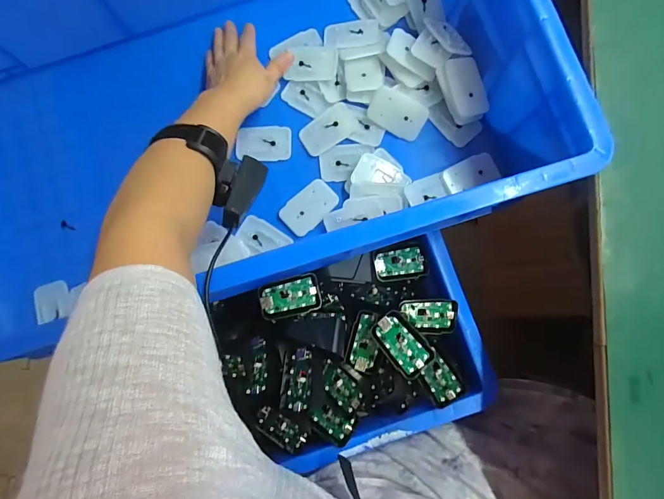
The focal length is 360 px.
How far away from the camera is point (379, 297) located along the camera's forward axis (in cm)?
44.8

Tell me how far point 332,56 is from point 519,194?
0.29 metres

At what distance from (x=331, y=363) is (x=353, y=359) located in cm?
3.0

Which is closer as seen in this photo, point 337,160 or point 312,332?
point 312,332

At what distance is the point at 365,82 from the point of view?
1.451 feet

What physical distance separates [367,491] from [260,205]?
1.117 feet

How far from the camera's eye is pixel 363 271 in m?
0.44

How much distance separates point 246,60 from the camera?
0.41m

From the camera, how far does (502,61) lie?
1.251ft

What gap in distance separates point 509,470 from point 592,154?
0.34 m

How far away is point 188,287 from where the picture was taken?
0.24 m

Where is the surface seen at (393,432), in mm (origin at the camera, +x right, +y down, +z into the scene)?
(71, 211, 420)

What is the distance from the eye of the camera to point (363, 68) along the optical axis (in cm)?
44.6

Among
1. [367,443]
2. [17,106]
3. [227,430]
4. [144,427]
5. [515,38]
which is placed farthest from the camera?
[17,106]

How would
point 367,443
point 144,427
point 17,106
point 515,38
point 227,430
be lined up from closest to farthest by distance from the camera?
point 144,427, point 227,430, point 515,38, point 367,443, point 17,106

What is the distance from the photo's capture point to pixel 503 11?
356 millimetres

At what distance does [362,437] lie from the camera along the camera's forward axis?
412mm

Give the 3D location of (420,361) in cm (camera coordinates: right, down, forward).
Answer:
(9.7, 12.3, 39.7)

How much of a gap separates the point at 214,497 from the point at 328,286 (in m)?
0.33

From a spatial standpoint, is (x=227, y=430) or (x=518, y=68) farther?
(x=518, y=68)

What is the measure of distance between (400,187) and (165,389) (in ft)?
1.08

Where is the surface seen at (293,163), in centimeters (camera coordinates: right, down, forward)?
(-4.8, -10.7, 45.3)

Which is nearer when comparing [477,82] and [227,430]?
[227,430]
